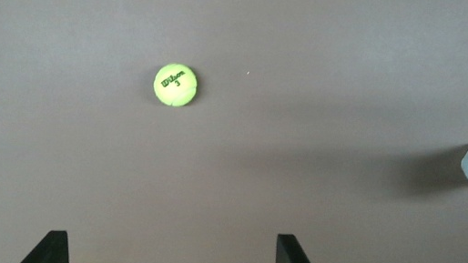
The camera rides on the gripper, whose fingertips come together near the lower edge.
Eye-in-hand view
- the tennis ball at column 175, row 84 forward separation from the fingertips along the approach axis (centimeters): 39.0
